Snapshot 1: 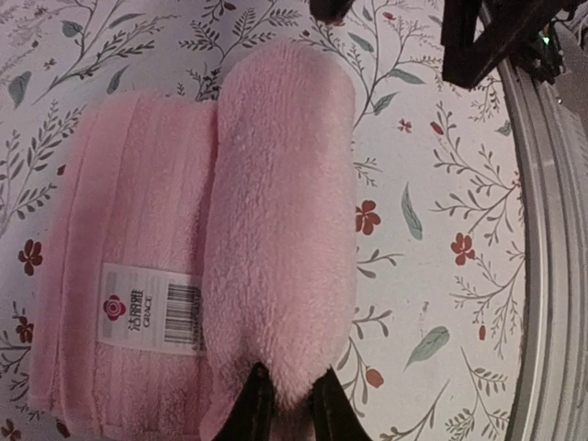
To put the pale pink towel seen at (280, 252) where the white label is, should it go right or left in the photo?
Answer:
left
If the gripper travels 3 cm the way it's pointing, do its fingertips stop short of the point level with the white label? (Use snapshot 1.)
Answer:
no
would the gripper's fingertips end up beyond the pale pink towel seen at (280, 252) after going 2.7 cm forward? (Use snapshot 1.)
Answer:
yes
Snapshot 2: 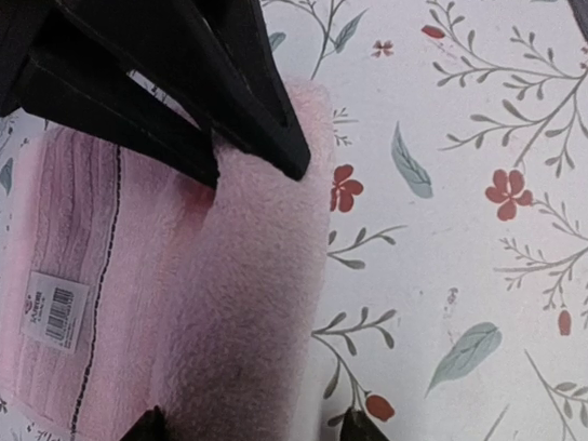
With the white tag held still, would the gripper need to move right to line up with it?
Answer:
no
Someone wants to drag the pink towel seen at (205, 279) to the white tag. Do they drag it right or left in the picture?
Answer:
left
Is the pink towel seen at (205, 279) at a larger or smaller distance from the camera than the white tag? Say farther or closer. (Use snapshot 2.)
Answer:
closer
